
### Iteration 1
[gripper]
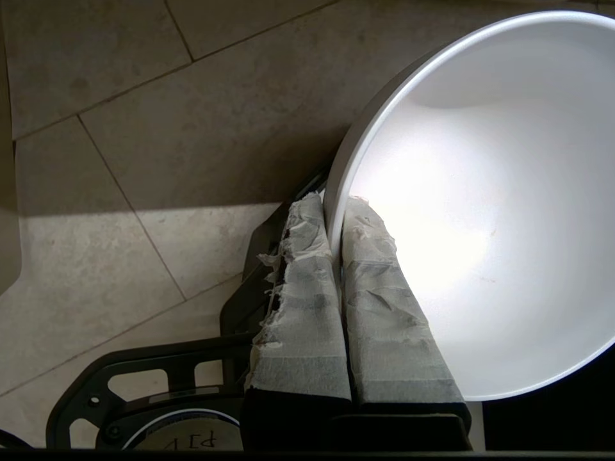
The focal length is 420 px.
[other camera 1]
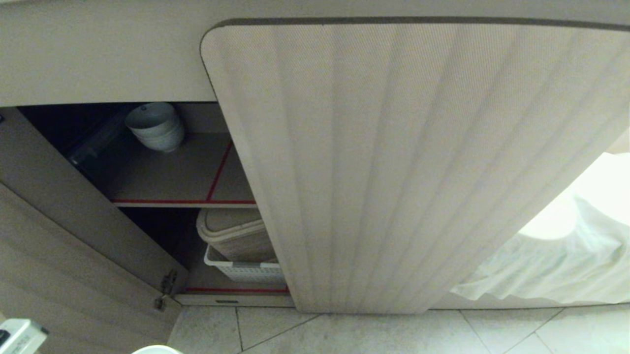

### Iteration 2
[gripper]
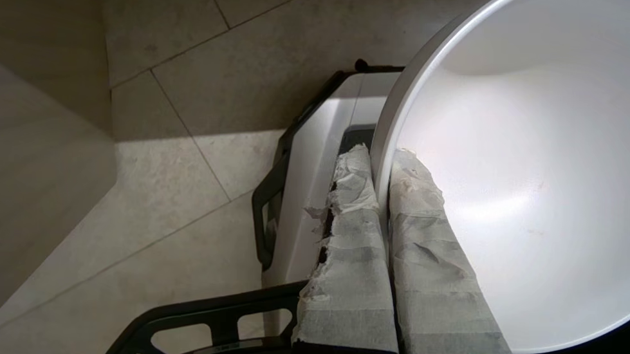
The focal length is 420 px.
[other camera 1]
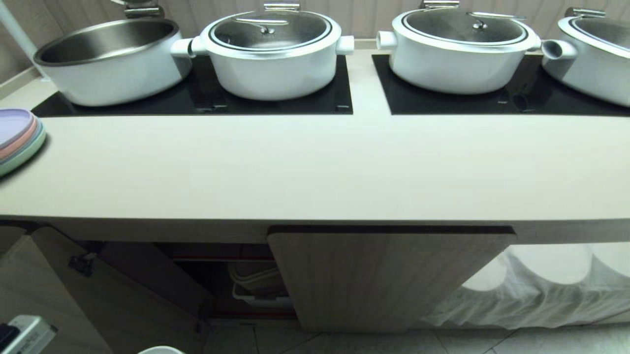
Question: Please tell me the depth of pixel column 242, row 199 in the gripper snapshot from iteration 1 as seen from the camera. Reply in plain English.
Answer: Maybe 0.673 metres.

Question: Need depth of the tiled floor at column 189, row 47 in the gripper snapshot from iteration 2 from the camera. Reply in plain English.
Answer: I'd say 0.884 metres.

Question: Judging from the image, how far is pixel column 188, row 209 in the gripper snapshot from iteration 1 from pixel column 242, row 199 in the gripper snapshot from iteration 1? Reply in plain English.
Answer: That's roughly 0.087 metres.

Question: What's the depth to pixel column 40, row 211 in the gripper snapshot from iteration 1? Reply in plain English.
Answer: 0.593 metres or so.

